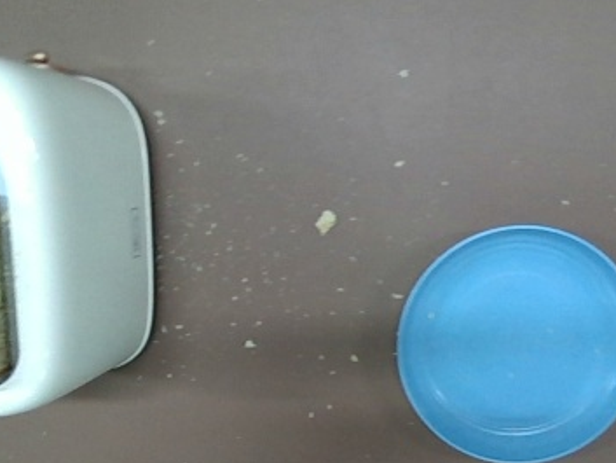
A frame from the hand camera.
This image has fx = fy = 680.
> Give the pixel coordinates of a toaster.
(79, 228)
> How far off is the spot at pixel (264, 418) from whoever took this picture (m)? Number only.
0.582
> Could you estimate how far the spot at pixel (552, 306) is from the camera (m)? Number only.
0.532
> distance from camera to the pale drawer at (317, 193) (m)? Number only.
Pale drawer not found.
